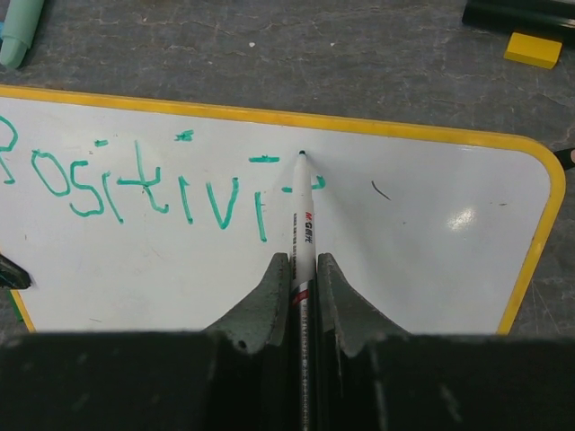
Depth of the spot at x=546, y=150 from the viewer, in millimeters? 159 millimeters
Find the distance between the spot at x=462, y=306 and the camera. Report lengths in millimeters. 204 millimeters
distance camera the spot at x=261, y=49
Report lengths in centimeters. 46.7 centimeters
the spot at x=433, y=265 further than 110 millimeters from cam yes
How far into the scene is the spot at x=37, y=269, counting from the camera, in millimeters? 287 millimeters
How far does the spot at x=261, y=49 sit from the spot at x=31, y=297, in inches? 13.7 inches
